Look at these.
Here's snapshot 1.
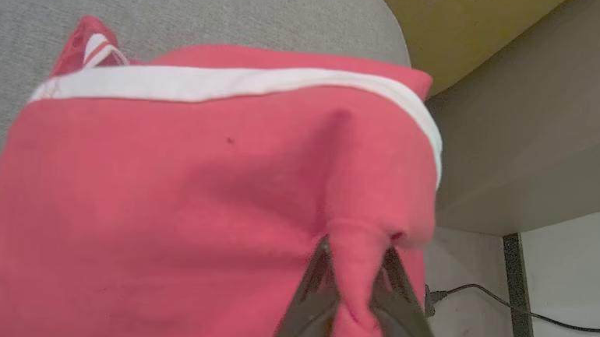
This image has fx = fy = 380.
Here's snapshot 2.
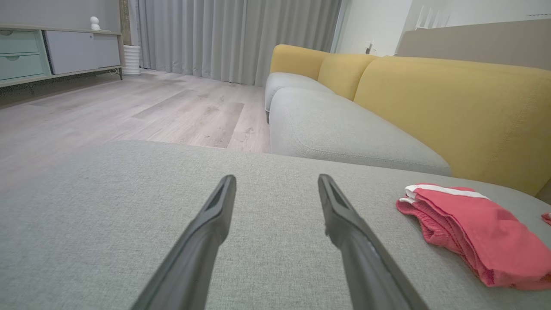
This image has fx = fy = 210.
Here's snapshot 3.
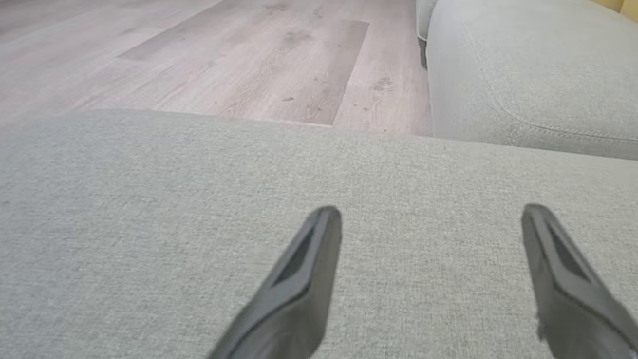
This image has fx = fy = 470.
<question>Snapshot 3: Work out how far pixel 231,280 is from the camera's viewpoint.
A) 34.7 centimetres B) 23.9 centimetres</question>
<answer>B</answer>
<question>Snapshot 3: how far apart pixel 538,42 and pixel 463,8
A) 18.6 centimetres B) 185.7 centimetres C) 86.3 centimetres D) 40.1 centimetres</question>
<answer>D</answer>
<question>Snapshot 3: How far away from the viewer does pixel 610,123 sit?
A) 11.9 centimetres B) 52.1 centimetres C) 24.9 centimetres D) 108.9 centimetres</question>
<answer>B</answer>
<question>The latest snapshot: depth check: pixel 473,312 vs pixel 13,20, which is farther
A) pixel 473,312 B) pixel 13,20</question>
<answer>B</answer>
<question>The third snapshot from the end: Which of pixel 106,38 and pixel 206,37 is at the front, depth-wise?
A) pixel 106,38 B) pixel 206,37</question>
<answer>A</answer>
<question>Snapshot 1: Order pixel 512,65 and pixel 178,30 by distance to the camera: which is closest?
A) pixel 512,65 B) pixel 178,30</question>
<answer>B</answer>
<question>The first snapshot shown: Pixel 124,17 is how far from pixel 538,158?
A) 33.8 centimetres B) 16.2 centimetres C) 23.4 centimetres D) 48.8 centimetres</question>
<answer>D</answer>
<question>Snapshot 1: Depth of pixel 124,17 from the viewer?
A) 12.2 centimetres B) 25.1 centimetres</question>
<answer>B</answer>
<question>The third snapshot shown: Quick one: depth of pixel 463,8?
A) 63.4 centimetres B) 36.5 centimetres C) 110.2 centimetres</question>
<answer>C</answer>
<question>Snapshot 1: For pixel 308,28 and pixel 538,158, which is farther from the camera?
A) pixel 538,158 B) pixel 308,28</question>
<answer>A</answer>
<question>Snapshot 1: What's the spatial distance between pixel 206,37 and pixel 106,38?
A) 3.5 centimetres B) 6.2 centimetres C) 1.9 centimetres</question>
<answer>B</answer>
